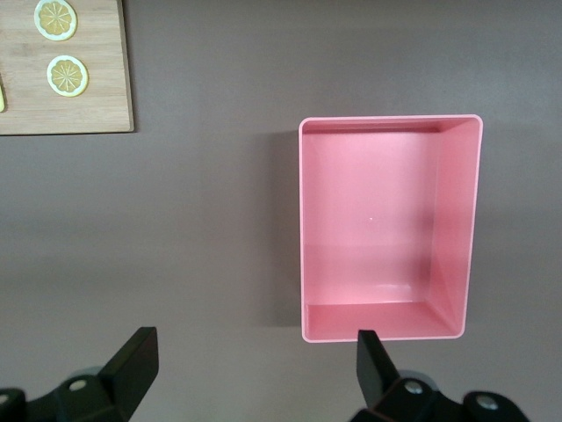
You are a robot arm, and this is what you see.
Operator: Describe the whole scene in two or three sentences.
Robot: An empty pink rectangular bin sits on a plain grey surface, right of centre. In the top left corner is part of a light wooden board with lemon slices on it or printed on it. Two black gripper fingers reach in from the bottom edge.
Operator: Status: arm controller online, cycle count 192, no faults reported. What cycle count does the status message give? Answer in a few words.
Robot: 192 cycles
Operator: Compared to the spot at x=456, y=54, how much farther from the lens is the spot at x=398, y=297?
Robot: 0.080 meters
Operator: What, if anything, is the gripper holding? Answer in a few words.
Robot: Nothing, it's empty.
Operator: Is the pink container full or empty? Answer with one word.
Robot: Empty
